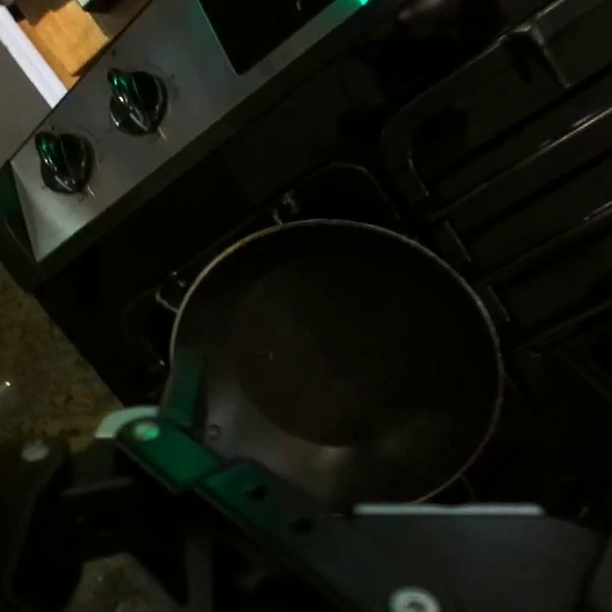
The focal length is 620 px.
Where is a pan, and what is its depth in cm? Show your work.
Pixel: (335, 325)
Endpoints: (190, 289), (492, 429)
Span in the image = √((492 - 190)² + (429 - 289)²) = 333 px
True span ≈ 20.1 cm
Depth = focal length × true span / span in the image = 620 × 20.1 / 333 = 37.4 cm
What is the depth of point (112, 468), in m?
0.112
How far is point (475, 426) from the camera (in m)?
0.382
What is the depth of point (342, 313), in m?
0.412
